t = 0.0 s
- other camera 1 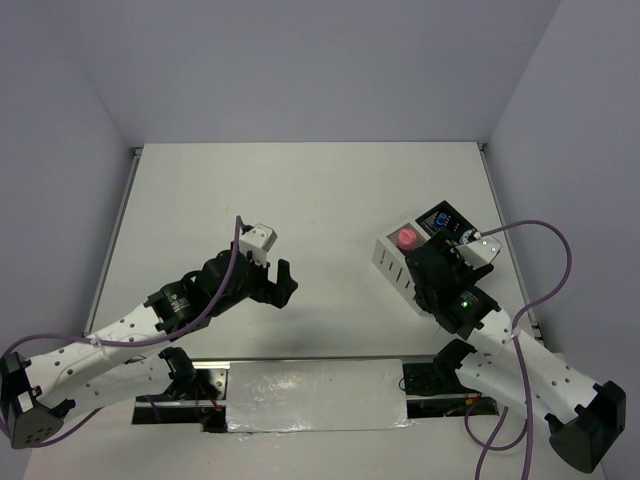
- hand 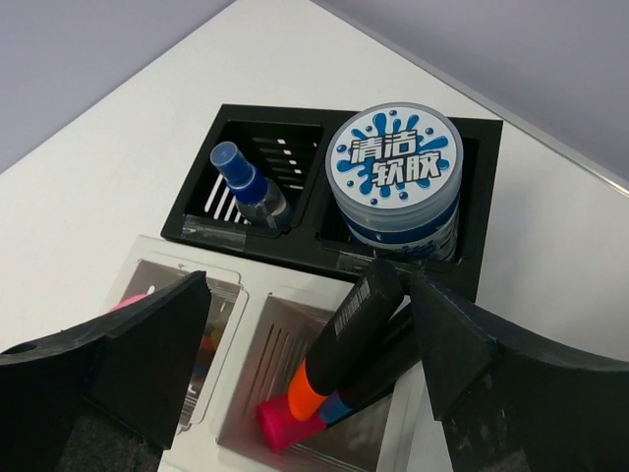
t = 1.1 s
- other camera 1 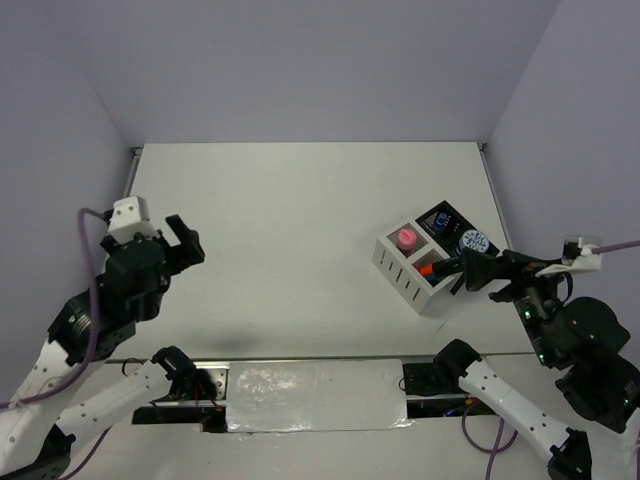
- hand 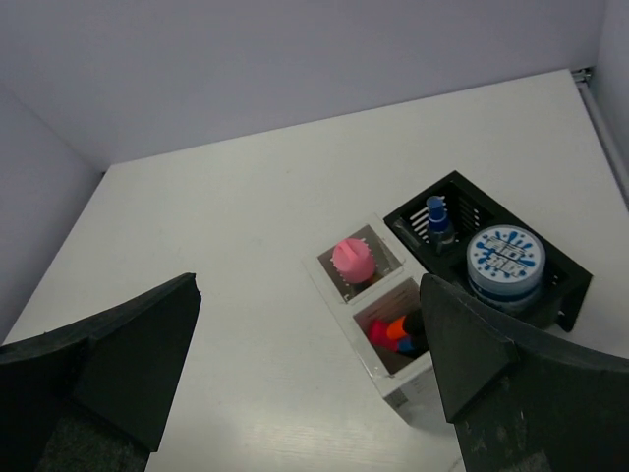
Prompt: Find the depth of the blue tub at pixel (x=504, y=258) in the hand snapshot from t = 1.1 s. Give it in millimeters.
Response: ~340 mm

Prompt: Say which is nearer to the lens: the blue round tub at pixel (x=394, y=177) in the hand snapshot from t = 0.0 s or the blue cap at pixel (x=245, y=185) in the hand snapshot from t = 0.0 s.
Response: the blue round tub

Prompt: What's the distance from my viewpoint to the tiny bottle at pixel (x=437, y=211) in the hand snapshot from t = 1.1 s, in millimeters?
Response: ~415 mm

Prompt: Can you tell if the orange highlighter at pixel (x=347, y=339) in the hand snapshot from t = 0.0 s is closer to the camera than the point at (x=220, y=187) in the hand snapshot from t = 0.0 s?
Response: yes

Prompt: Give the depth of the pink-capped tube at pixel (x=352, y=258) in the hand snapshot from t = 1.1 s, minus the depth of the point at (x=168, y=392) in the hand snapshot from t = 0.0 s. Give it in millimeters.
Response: 296 mm

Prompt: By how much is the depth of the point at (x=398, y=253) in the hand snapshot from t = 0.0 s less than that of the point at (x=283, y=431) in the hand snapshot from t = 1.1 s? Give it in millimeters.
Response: 284 mm

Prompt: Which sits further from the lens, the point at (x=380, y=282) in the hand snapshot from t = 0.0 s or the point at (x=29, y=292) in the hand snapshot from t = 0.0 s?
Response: the point at (x=29, y=292) in the hand snapshot from t = 0.0 s

